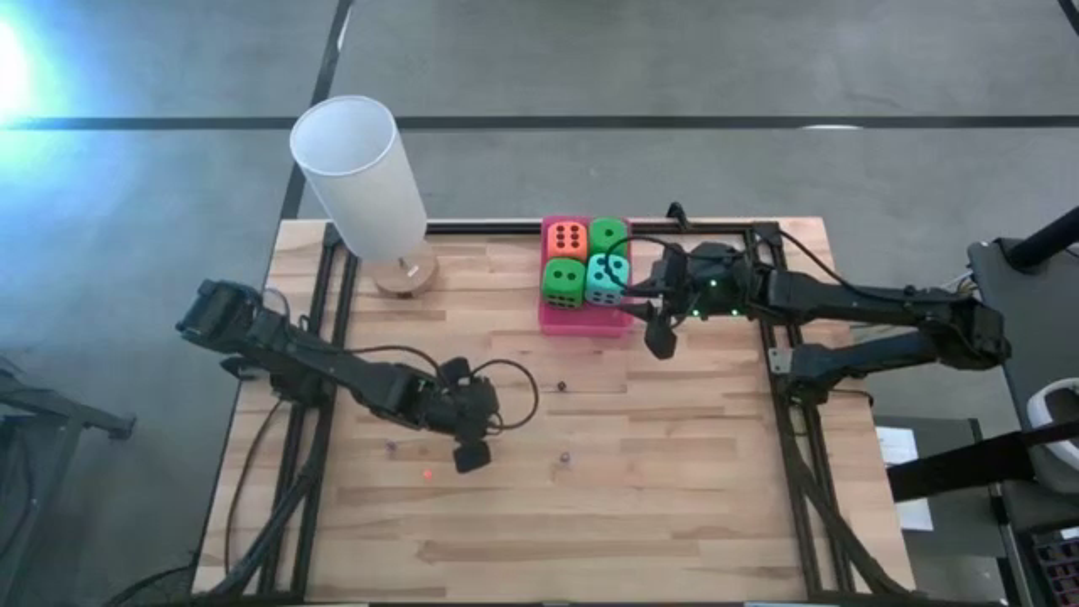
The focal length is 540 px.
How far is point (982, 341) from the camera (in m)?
0.677
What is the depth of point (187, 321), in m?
0.666
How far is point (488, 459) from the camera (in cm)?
86.1
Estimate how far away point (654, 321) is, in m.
0.814
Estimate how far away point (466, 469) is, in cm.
86.2
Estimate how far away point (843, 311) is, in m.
0.714
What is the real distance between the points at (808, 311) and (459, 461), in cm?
56.8
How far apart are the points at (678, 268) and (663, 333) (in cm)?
9.9
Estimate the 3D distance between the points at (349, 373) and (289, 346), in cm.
8.5
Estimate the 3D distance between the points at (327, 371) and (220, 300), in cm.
16.0
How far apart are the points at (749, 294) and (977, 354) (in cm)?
27.9
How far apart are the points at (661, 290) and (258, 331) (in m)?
0.541
